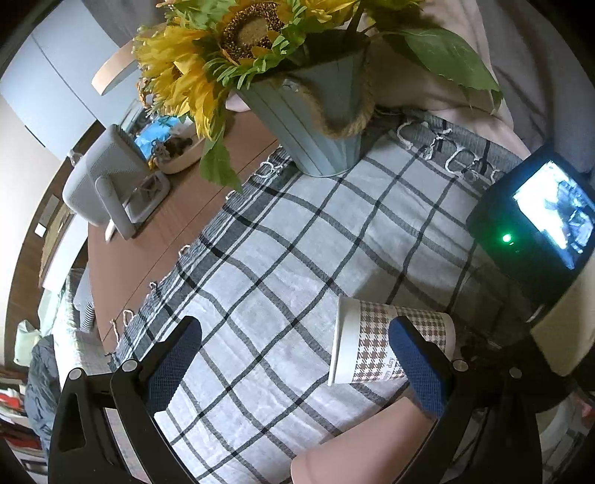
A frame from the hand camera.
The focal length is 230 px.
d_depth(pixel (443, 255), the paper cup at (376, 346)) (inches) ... 2.6
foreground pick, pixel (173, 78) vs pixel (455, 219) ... pixel (173, 78)
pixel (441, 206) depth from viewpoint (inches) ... 8.8
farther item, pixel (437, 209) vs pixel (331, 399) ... pixel (437, 209)
